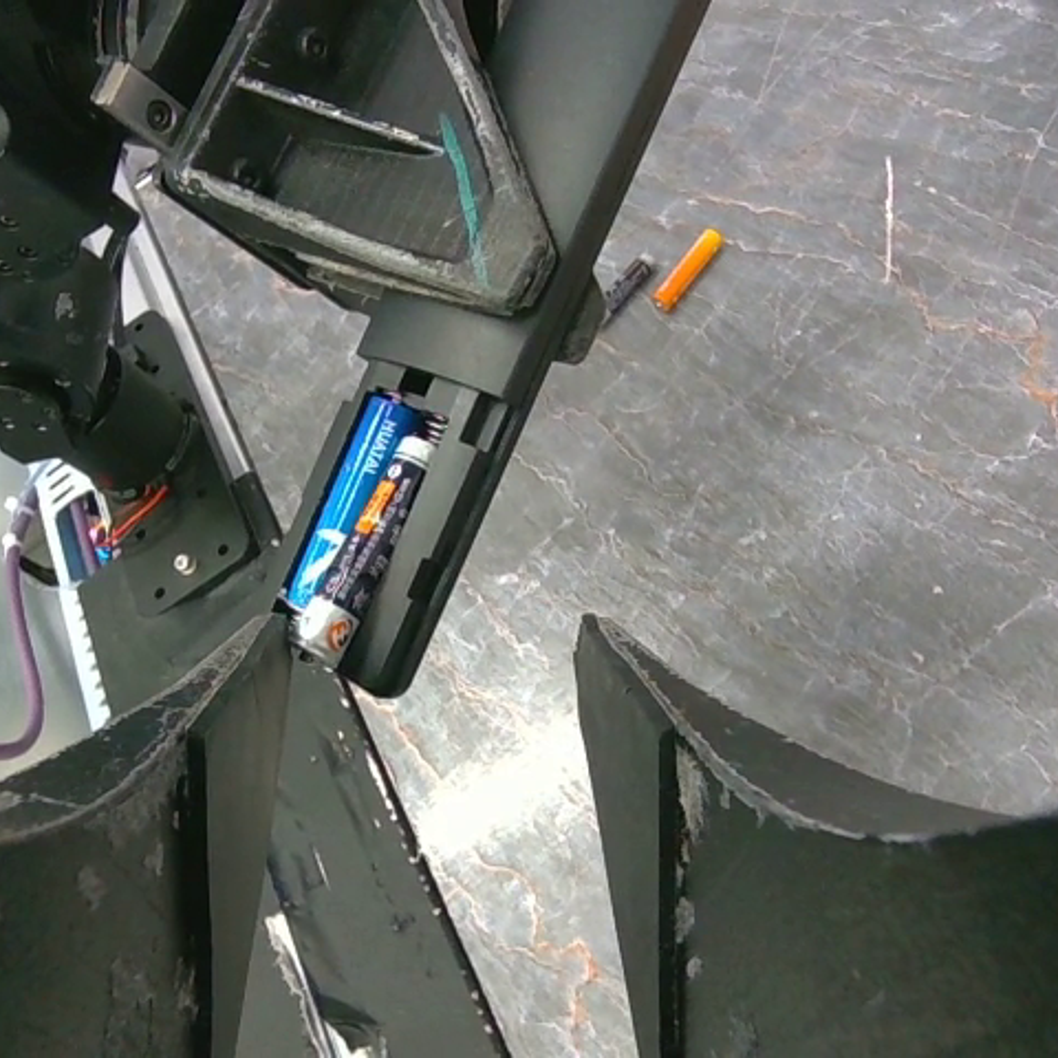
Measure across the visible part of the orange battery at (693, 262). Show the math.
Physical size ≈ 4.6 cm
Edge pixels: (658, 308), (718, 232)
Apparent size = sqrt((718 - 658)^2 + (308 - 232)^2) = 97 px
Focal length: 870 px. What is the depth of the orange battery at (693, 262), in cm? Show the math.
Depth = focal length * physical size / apparent size = 870 * 4.6 / 97 = 41.3 cm
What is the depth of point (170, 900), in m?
0.082
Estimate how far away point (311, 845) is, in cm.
36.1
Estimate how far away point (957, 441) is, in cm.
32.8
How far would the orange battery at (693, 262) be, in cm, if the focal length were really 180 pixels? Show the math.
Depth = focal length * physical size / apparent size = 180 * 4.6 / 97 = 8.5 cm
